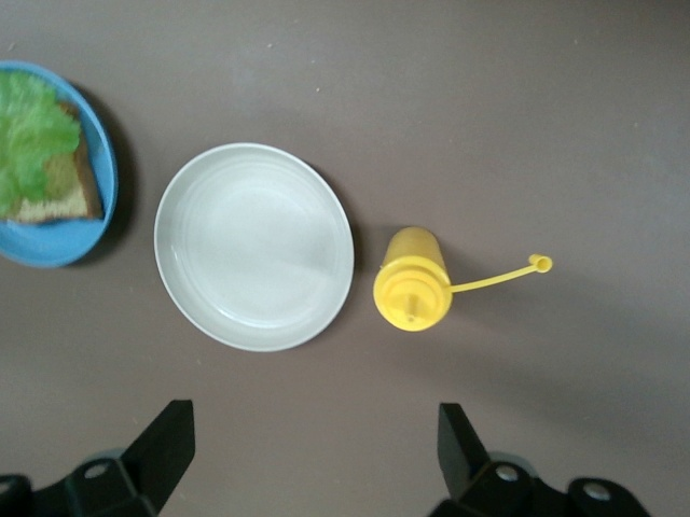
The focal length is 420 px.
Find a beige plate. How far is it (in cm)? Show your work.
Pixel: (253, 245)
Endpoints: (253, 143), (253, 351)
Size in pixels = 351 - 143 = 208 px
True size ≈ 20.0 cm
Distance = focal length · true size / size in pixels = 420 · 20.0 / 208 = 40.4 cm
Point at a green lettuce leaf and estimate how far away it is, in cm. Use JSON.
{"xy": [33, 137], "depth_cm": 39.6}
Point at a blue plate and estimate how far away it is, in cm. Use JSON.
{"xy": [57, 242], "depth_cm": 44.7}
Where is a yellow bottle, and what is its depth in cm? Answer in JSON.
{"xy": [412, 291], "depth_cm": 24.2}
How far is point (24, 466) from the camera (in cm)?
54.5
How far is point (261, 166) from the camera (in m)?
0.383
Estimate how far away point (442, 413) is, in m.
0.140
